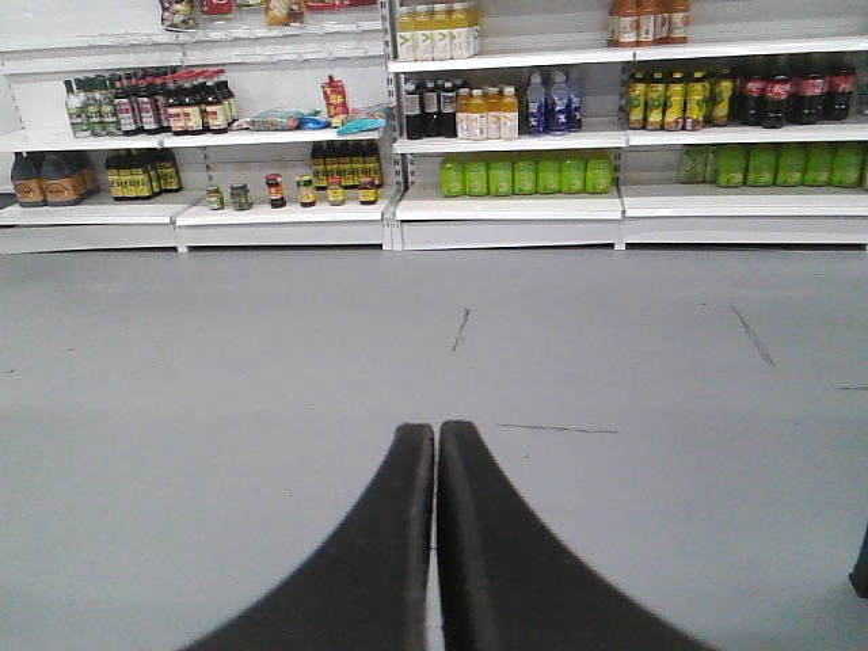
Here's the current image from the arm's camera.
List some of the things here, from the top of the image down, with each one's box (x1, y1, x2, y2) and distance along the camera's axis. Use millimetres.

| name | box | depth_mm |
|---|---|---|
| pale yellow bottle | [414, 5, 434, 61] | 2463 |
| pale yellow bottle | [396, 7, 416, 61] | 2474 |
| pale yellow bottle | [486, 87, 502, 140] | 2525 |
| white store shelf | [395, 117, 627, 155] | 2588 |
| green bottle | [776, 142, 807, 187] | 2577 |
| green bottle | [803, 142, 834, 187] | 2560 |
| green bottle | [831, 142, 865, 187] | 2533 |
| green bottle | [746, 144, 777, 187] | 2605 |
| green bottle | [716, 145, 747, 189] | 2634 |
| green bottle | [560, 151, 586, 194] | 2688 |
| green bottle | [586, 151, 614, 194] | 2680 |
| green bottle | [513, 153, 537, 195] | 2719 |
| green bottle | [441, 155, 465, 198] | 2765 |
| small glass jar | [297, 175, 316, 208] | 2809 |
| small glass jar | [231, 183, 252, 212] | 2828 |
| small glass jar | [206, 184, 225, 210] | 2881 |
| white store shelf | [0, 191, 203, 226] | 3024 |

